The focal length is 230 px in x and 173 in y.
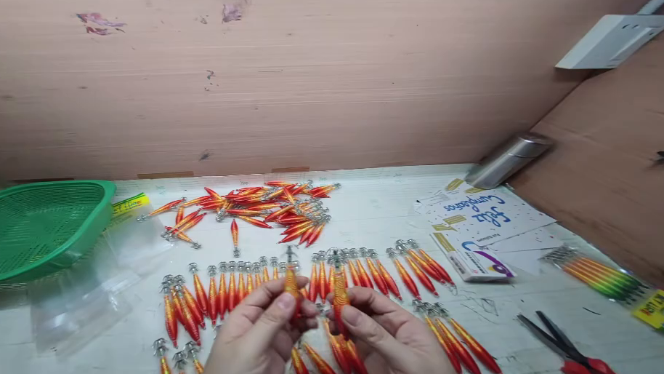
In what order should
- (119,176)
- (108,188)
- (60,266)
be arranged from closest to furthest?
(60,266) < (108,188) < (119,176)

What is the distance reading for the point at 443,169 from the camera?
2.370 feet

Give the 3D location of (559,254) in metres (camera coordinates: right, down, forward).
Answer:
(0.404, 0.160, 0.548)

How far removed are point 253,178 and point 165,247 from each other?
26.6 cm

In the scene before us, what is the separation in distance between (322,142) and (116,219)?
51.2cm

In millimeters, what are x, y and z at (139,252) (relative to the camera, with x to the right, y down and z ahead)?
(-360, 167, 372)

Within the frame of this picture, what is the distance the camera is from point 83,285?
0.314 metres

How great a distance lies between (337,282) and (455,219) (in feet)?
1.465

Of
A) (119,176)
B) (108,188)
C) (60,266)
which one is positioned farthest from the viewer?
(119,176)

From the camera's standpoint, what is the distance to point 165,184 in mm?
484

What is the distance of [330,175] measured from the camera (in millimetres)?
603

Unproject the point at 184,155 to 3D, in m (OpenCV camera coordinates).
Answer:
(-0.309, -0.087, 0.421)

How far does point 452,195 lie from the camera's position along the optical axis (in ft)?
2.157

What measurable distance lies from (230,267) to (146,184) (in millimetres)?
345

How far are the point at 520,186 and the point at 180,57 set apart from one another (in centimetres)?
79.9

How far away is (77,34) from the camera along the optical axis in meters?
0.202

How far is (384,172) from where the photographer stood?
0.665m

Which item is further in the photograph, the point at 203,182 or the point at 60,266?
the point at 203,182

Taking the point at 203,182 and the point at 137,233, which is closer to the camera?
the point at 137,233

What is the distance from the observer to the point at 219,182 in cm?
51.7

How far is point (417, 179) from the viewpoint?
67.5 cm

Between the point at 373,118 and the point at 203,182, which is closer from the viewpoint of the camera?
the point at 373,118

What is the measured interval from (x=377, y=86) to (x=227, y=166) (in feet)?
1.177
